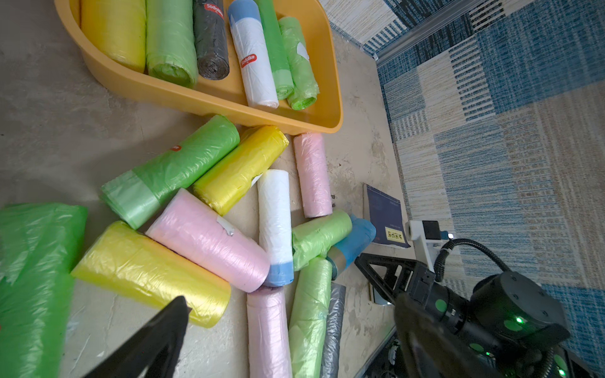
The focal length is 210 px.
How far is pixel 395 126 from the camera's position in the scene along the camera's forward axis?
0.721 metres

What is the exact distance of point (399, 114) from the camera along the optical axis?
71.2cm

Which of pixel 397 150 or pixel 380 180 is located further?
pixel 397 150

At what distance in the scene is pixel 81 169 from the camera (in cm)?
19.2

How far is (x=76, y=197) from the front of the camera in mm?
188

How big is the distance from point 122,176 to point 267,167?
0.502 ft

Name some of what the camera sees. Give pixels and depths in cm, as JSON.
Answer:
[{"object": "blue roll", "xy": [356, 236], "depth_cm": 39.1}, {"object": "green roll", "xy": [177, 166], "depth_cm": 21.1}]

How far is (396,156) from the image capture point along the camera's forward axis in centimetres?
72.4

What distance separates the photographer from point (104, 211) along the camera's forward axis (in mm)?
199

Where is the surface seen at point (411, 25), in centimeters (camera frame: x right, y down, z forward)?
(35.6, -44.0, 62.6)

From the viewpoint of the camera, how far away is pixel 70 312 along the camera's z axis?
0.569ft

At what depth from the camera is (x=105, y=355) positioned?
18.2 cm

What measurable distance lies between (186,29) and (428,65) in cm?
69.2

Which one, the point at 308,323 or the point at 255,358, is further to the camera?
the point at 308,323

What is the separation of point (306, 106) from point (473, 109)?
50.4 cm

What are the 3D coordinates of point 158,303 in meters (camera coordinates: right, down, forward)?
(-0.116, 0.098, 0.183)

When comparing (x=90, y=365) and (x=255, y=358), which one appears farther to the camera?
(x=255, y=358)

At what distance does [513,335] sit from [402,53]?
0.722m
